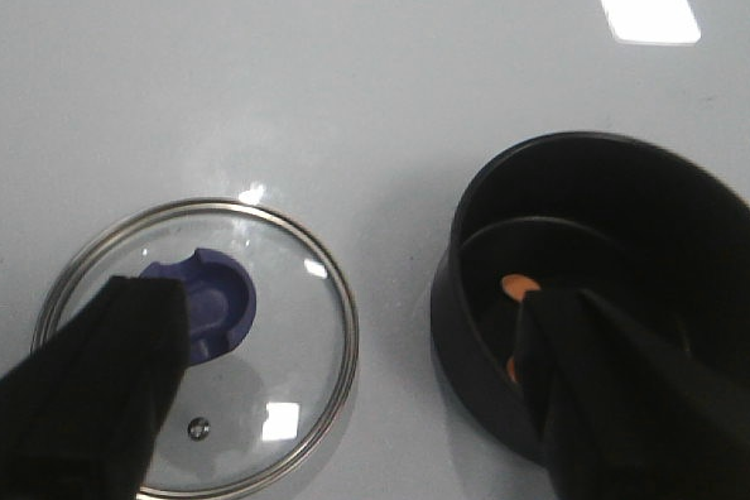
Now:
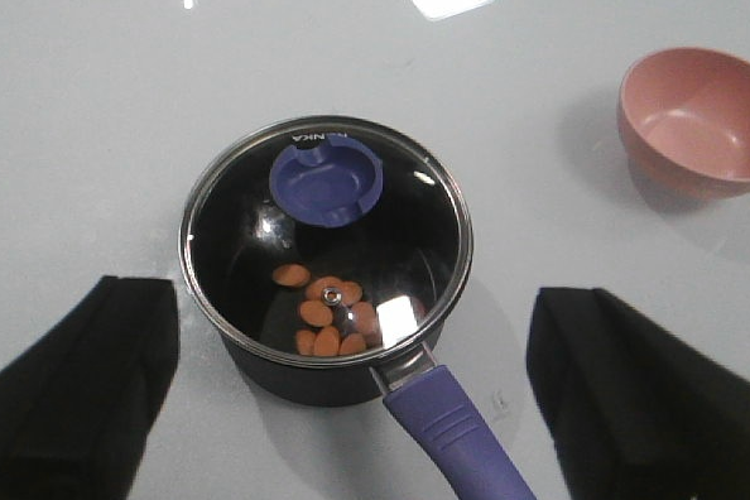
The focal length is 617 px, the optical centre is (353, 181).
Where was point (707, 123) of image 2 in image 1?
out of view
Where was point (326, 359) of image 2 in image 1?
hidden
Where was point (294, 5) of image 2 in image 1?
out of view
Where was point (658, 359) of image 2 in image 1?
on the gripper
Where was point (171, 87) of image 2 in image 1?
[432, 26]
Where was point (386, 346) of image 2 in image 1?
hidden
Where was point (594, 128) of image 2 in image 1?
out of view
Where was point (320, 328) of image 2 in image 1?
hidden
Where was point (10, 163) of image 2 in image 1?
[253, 48]
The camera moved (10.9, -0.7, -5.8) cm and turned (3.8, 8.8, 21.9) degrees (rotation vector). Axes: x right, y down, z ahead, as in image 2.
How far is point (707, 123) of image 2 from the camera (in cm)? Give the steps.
Same point in image 1: out of view, so can't triangulate
Depth: about 51.9 cm
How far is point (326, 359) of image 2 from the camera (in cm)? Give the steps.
Same point in image 1: hidden, so can't triangulate
Depth: about 32.6 cm
